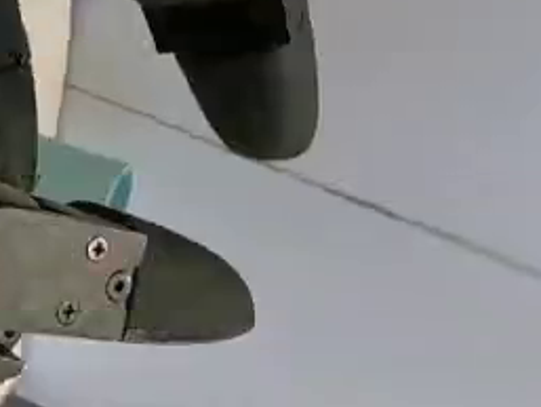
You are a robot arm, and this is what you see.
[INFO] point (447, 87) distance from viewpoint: 21.1in
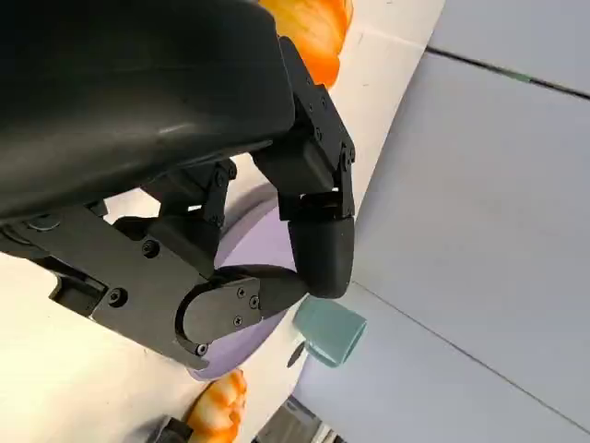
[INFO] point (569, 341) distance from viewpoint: 18.4in
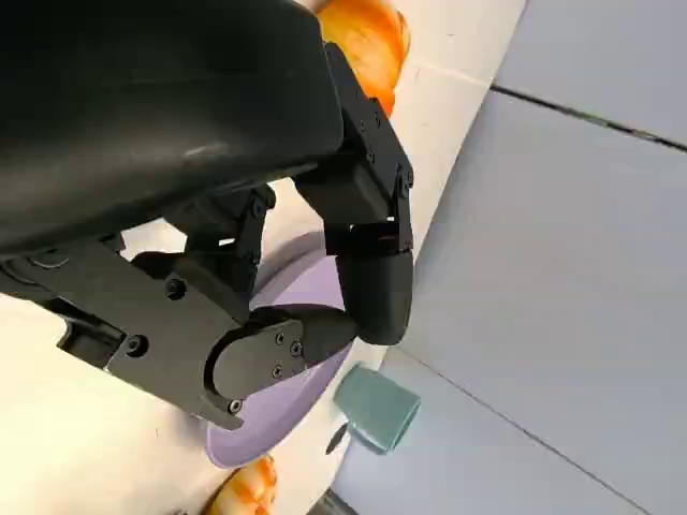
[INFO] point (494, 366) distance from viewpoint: 22.0in
